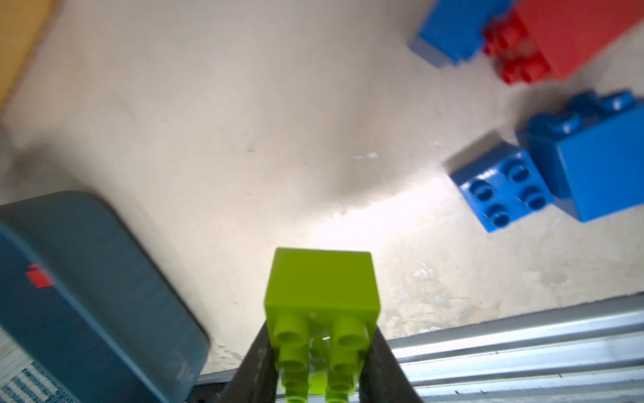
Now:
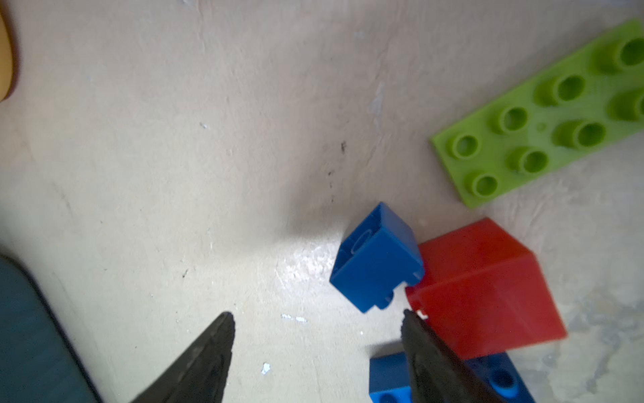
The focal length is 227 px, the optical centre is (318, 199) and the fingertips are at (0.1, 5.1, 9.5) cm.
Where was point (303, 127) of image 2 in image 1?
out of view
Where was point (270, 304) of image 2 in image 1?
[340, 151]
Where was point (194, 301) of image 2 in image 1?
[265, 174]
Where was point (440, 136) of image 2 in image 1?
out of view
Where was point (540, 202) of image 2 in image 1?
out of view
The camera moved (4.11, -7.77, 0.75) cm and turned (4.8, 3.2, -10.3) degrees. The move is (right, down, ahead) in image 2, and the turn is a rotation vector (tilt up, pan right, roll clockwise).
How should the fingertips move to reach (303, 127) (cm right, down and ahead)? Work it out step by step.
In image 1: out of view, so can't triangulate
Depth by eye ≈ 11.1 cm
Right of the camera ≈ -0.7 cm
Down from the camera ≈ -3.3 cm
From the fingertips = (right, down, depth) - fingertips = (-0.7, -3.3, 11.1) - (0.1, 5.1, 9.5) = (-0.8, -8.4, 1.6) cm
If I closed now, would that point be between the fingertips? no
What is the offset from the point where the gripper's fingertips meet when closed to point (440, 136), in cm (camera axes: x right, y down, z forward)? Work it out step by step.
In image 1: out of view, so can't triangulate
Depth by eye ≈ 9.1 cm
Right of the camera = (x - centre x) * depth / focal length = (440 - 318) * 9.1 / 227 = 4.9 cm
Down from the camera = (y - centre y) * depth / focal length = (136 - 199) * 9.1 / 227 = -2.5 cm
From the fingertips = (right, down, depth) - fingertips = (4.9, -2.5, 9.1) - (0.1, 5.1, 9.5) = (4.8, -7.6, -0.4) cm
If I closed now, would that point be between the fingertips? no
